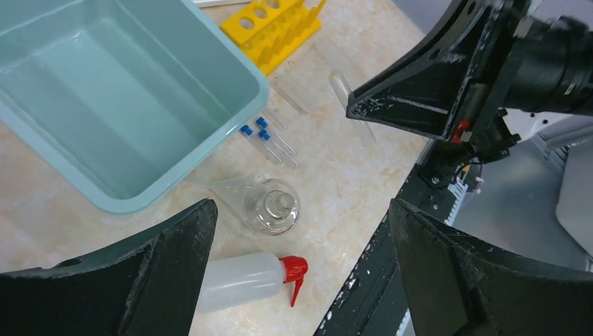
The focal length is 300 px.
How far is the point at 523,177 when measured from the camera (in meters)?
0.720

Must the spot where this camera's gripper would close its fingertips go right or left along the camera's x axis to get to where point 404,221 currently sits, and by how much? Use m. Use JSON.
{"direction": "right", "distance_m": 0.043}

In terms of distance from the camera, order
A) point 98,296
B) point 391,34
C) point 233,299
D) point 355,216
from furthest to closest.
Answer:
point 391,34 > point 355,216 > point 233,299 > point 98,296

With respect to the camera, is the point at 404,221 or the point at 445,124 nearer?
the point at 404,221

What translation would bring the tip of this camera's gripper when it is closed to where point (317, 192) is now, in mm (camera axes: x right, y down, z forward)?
(26, 20, 348)

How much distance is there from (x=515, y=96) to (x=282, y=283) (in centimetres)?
32.1

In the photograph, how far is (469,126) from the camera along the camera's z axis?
0.732 feet

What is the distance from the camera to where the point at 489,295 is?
69 millimetres

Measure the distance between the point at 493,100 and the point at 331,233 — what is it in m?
0.331

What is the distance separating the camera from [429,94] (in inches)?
8.97

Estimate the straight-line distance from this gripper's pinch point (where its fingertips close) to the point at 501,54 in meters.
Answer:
0.159

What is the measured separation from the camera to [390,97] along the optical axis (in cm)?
24.1

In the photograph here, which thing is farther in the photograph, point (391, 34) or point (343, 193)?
point (391, 34)

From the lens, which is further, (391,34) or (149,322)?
(391,34)

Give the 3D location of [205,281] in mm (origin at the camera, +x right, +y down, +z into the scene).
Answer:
(-112, 133, 351)

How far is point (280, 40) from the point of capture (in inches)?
19.00

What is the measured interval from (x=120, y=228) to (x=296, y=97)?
33.4cm

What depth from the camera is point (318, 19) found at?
603 millimetres

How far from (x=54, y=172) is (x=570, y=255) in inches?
40.11

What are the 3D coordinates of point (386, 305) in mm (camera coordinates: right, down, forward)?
(136, 221, 483)

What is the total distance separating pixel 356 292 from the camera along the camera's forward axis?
47.4cm

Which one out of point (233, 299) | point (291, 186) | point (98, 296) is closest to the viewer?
point (98, 296)

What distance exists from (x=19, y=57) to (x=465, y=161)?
0.719m

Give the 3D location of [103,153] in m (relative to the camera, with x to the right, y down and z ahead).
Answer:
(-0.255, -0.019, 0.387)

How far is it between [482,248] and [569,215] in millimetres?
849

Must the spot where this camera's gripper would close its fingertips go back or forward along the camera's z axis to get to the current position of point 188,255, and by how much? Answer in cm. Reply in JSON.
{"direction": "back", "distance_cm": 3.5}

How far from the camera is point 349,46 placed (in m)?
0.617
